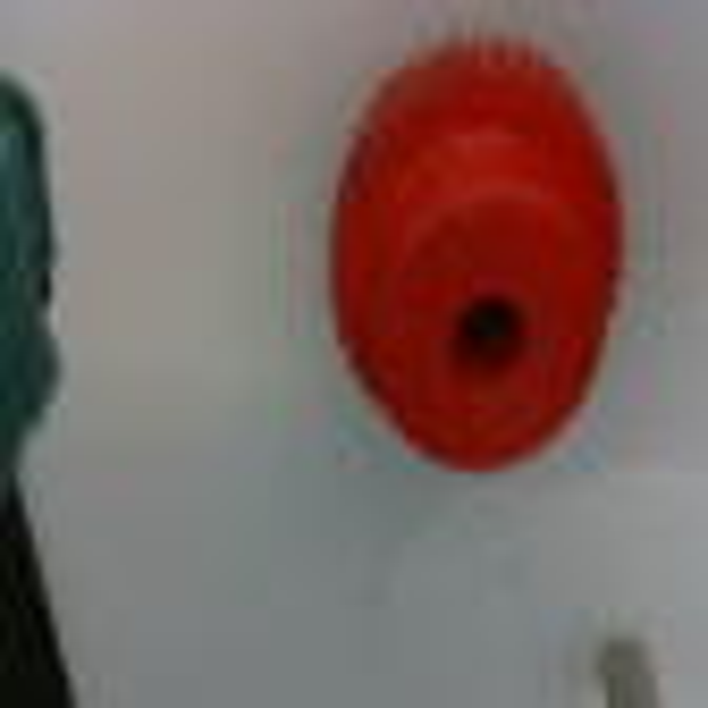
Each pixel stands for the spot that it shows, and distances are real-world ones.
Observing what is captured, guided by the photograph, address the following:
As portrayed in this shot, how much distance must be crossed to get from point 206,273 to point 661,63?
207mm

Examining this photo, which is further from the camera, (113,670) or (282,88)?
(113,670)

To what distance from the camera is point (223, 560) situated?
315mm

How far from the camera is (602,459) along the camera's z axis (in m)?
0.288

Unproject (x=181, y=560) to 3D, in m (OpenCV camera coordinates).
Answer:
(-0.092, 0.107, 0.317)

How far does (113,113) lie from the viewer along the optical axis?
0.790 ft

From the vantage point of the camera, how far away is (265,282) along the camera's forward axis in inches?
10.30

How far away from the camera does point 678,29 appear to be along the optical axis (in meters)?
0.228

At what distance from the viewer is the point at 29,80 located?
236 millimetres

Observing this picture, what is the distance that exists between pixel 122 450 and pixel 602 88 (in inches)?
10.58

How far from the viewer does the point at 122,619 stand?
33.1 centimetres

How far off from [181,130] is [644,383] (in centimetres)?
23.1

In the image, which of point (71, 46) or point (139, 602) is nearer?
point (71, 46)

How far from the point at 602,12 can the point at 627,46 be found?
17mm

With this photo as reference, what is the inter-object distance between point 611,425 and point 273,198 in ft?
0.597

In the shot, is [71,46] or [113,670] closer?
[71,46]

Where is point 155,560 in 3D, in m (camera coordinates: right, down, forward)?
(-0.106, 0.108, 0.318)

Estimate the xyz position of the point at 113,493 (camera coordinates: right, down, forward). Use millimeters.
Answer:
(-123, 69, 305)

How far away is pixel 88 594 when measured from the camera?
1.071 feet

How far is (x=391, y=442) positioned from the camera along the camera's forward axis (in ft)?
0.925

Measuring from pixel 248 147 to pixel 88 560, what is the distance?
0.230 metres
